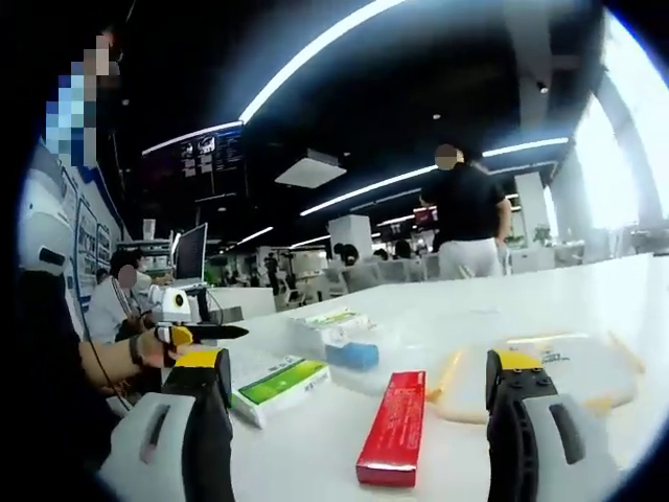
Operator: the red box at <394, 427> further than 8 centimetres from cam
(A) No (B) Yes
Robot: (B)
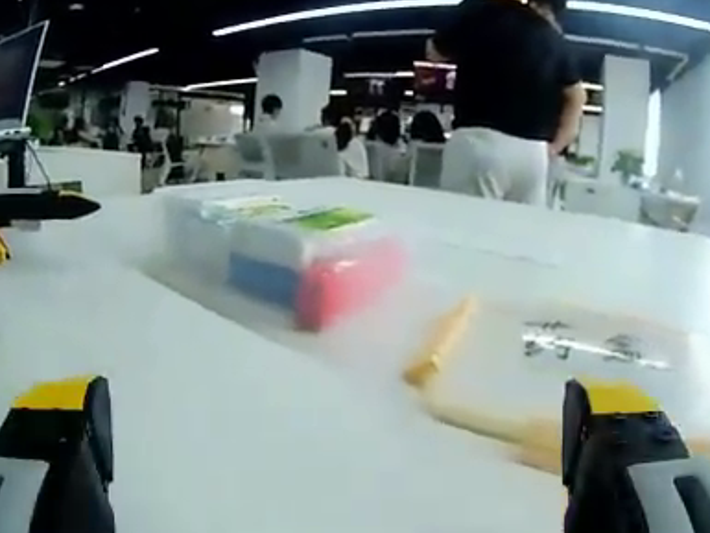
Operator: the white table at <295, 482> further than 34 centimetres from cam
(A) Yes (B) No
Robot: (B)
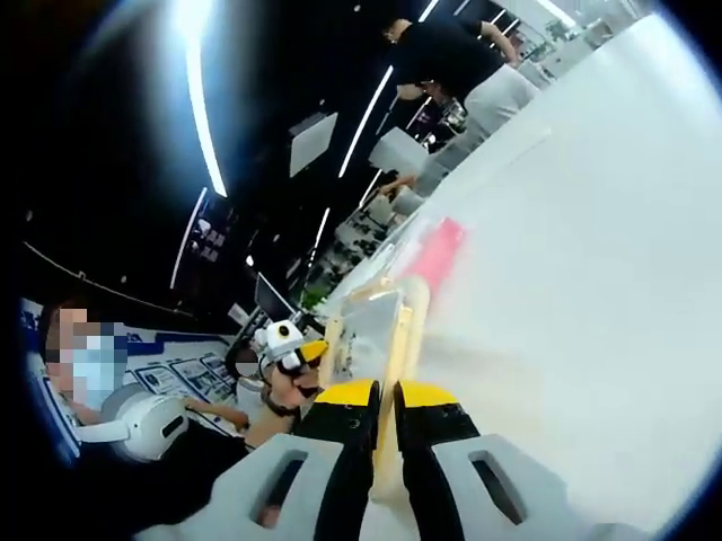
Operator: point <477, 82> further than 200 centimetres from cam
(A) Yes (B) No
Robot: (B)
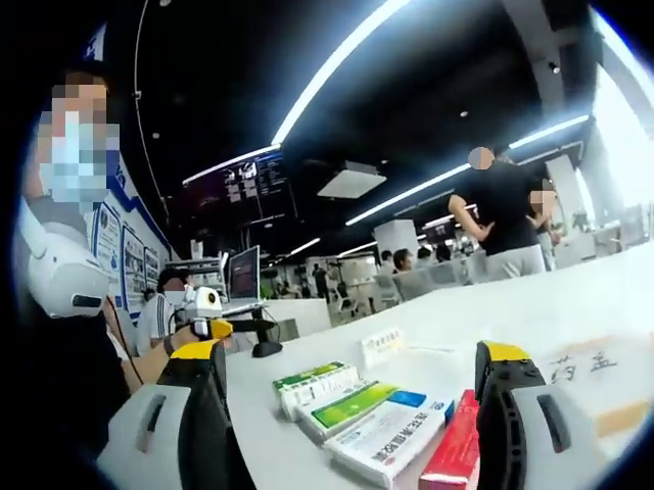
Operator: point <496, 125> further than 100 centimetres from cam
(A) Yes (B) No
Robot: (A)
